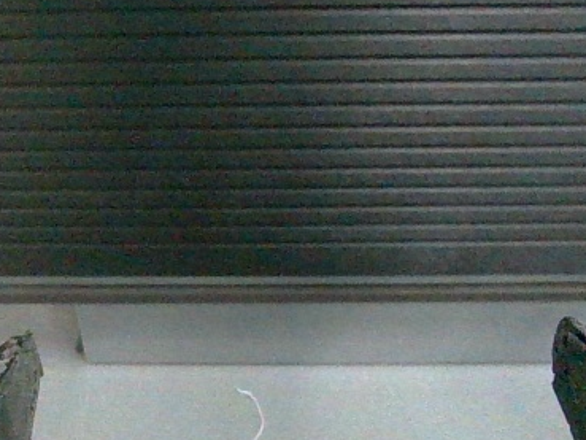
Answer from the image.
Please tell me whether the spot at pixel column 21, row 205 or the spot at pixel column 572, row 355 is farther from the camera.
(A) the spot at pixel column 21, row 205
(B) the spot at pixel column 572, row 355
(A) the spot at pixel column 21, row 205
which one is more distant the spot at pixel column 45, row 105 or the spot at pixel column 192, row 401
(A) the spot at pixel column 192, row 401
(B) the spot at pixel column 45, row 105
(A) the spot at pixel column 192, row 401
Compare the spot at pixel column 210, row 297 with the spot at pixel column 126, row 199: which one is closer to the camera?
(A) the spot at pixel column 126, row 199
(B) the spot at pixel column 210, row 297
(A) the spot at pixel column 126, row 199
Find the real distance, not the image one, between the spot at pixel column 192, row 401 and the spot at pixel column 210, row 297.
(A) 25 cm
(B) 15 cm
(B) 15 cm
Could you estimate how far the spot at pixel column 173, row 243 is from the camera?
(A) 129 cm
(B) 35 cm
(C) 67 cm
(C) 67 cm
